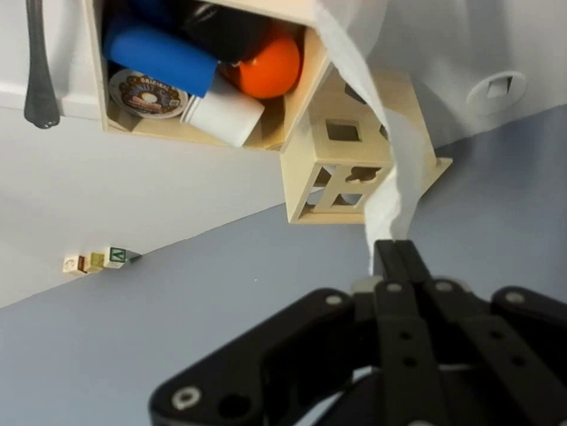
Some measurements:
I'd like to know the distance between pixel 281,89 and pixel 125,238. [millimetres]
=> 632
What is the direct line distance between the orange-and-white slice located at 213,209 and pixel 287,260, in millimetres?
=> not in view
